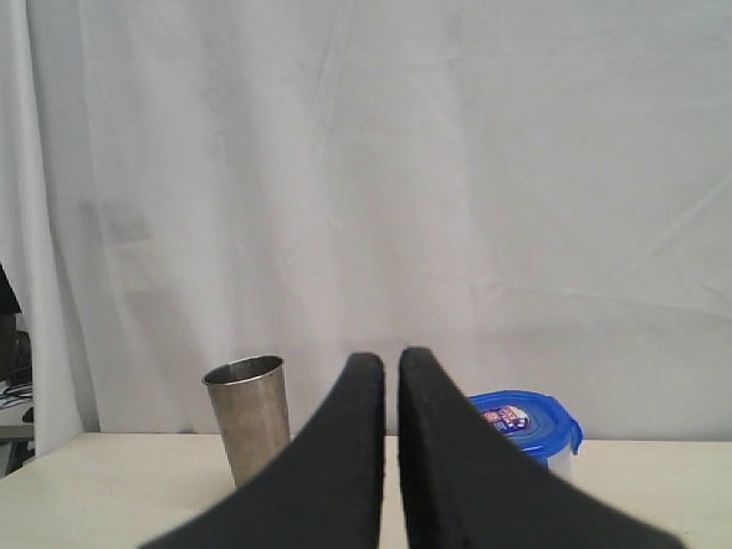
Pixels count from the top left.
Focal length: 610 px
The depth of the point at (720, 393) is 657 mm.
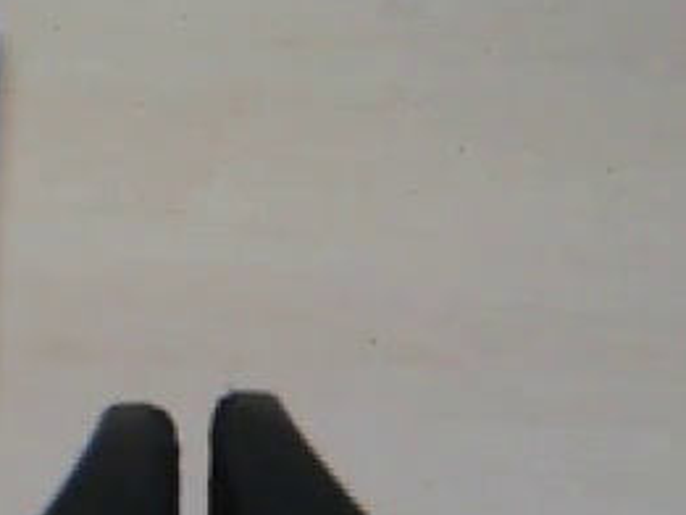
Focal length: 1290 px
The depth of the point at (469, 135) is 432 mm.
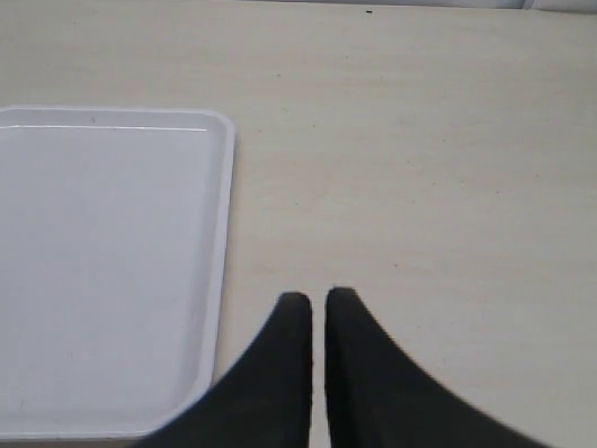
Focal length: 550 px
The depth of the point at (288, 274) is 349 mm.
